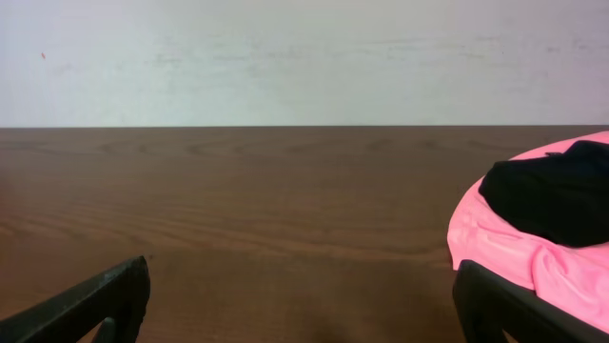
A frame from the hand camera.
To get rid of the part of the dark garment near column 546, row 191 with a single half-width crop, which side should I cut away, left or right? right
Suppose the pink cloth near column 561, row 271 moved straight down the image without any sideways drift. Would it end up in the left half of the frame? no
